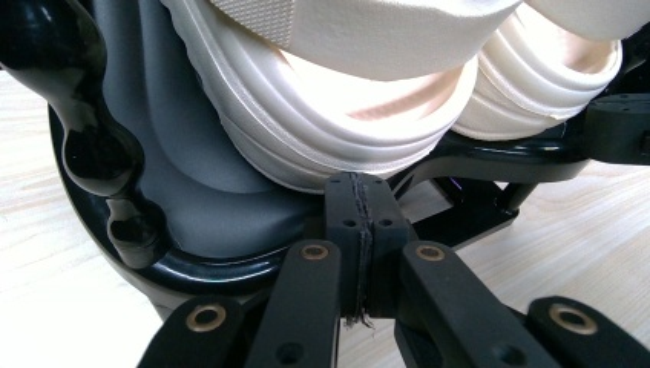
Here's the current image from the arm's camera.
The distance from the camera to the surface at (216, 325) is 2.2 in.
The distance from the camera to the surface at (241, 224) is 4.7 in.
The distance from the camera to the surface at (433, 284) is 2.5 in.
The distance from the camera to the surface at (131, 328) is 7.4 in.
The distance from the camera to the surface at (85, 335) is 7.2 in.
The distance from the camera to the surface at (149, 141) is 4.7 in.
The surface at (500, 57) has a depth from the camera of 4.9 in.
